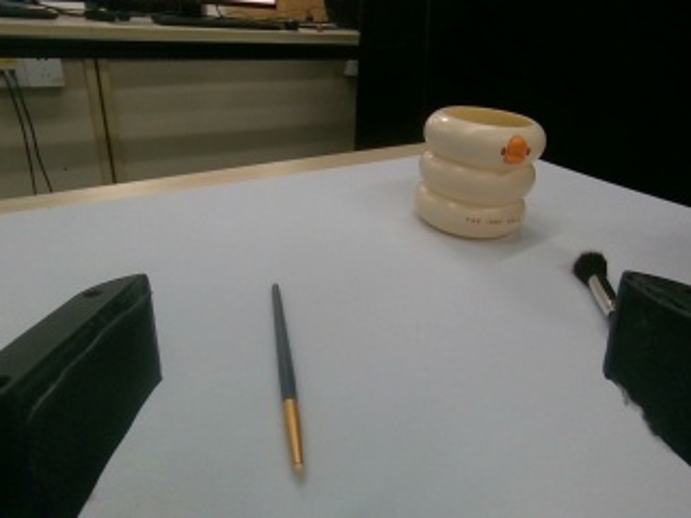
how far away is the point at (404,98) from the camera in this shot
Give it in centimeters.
150.8 cm

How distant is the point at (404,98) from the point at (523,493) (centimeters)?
145.3 cm

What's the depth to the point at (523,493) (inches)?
7.8 in

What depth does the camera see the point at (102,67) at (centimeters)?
131.0 cm

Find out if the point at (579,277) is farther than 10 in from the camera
yes

